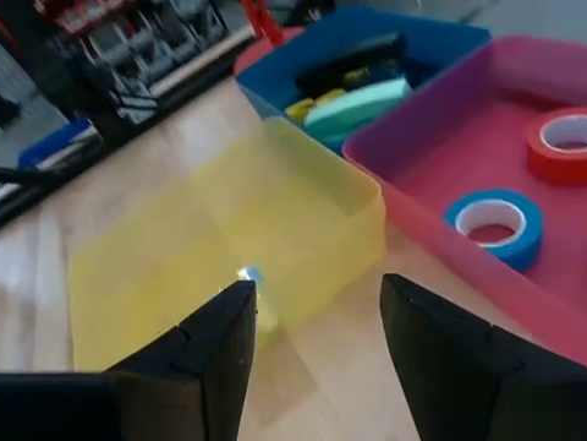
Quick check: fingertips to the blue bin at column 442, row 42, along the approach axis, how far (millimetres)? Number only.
352
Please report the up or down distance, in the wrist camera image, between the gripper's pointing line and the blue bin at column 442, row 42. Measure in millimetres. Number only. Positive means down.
-89
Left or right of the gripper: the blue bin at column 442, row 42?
right
